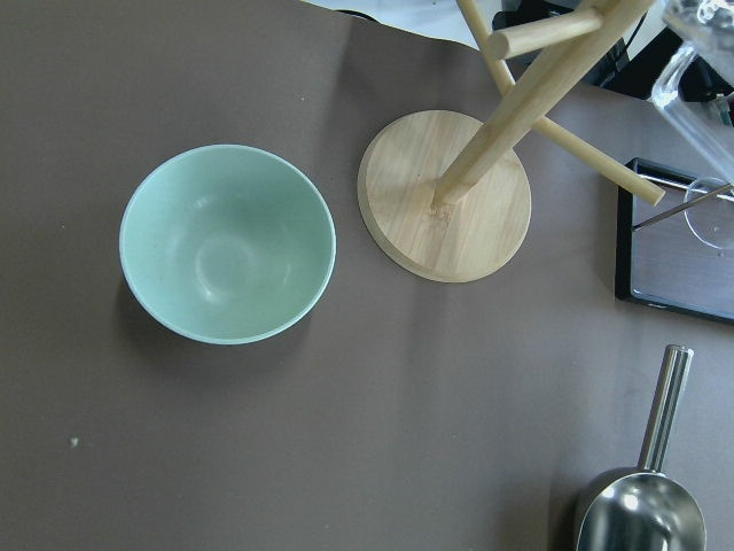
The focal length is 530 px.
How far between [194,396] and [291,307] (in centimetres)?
9.4

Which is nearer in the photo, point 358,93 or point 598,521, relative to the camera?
point 598,521

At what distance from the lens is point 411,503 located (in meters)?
0.378

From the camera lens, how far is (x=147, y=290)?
0.328 metres

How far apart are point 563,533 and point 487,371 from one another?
0.427 ft

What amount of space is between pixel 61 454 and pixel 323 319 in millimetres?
192

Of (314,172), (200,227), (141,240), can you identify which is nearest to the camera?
(141,240)

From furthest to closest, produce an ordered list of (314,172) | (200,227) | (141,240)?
(314,172) → (200,227) → (141,240)

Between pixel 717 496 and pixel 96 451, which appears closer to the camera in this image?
pixel 96 451

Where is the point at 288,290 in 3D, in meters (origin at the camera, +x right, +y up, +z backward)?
(-0.055, -0.012, -0.368)

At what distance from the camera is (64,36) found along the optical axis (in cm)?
41.0

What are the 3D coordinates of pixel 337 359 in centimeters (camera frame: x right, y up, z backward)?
(-2.3, -6.4, -39.2)

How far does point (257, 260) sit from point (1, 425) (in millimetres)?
193

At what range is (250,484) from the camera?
35.8cm

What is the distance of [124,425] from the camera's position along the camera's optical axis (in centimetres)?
35.1

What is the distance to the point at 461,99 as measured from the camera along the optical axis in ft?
1.555

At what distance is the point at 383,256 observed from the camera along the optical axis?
421mm

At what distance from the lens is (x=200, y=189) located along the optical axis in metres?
0.366

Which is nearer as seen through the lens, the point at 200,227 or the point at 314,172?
the point at 200,227

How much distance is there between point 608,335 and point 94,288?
15.82 inches

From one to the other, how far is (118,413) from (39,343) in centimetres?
7.1

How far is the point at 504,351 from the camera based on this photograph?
1.384 ft

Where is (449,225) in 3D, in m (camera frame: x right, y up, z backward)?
(0.065, 0.039, -0.427)
